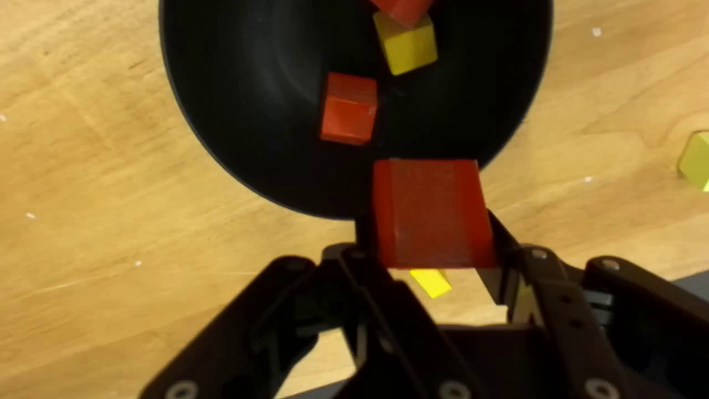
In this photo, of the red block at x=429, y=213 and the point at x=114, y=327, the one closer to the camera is the red block at x=429, y=213.
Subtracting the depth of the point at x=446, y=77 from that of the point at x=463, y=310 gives 130mm.
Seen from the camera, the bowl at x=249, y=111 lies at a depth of 223mm.
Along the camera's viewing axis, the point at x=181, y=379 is 78mm out.
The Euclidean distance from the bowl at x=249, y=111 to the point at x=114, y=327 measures 254mm.
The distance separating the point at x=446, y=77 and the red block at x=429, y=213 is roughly 130mm.
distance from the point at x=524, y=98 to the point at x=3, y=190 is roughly 331mm
